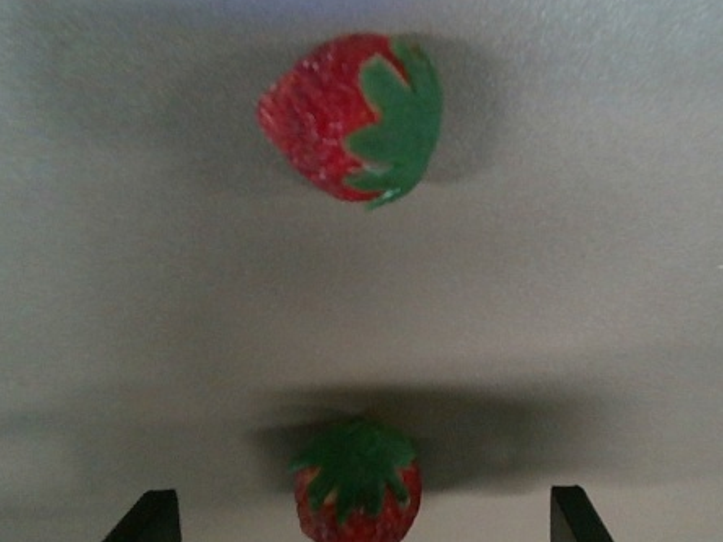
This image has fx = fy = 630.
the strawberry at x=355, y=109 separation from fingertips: 103 mm
